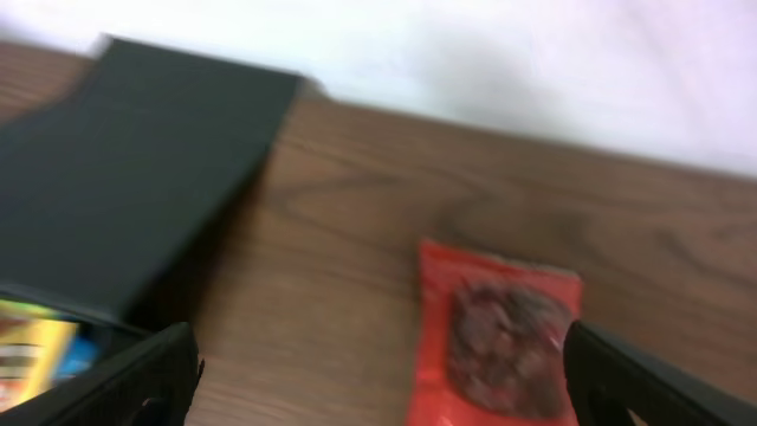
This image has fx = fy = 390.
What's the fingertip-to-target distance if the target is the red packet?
~16.5 centimetres.

